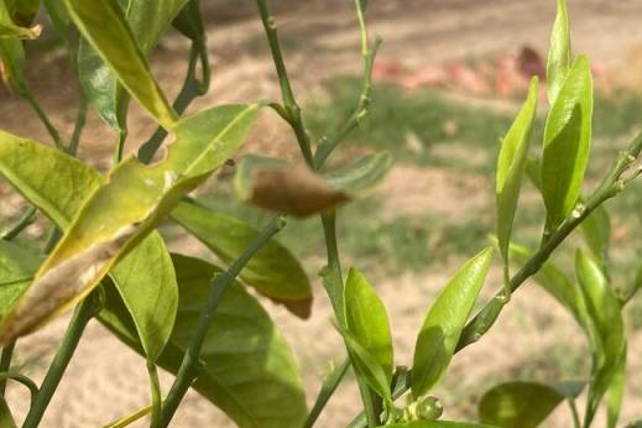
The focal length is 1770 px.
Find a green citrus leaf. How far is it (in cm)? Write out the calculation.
Position in the image: (230, 358)
Opposite edges: (111, 291), (297, 427)
Span in pixels = sqrt((297 - 111)^2 + (427 - 291)^2) = 230 px
Physical span ≈ 5.6 cm
Distance = focal length * physical span / span in pixels = 1770 * 5.6 / 230 = 43.1 cm
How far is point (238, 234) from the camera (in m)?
0.414
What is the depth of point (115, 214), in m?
0.304
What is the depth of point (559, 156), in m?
0.361
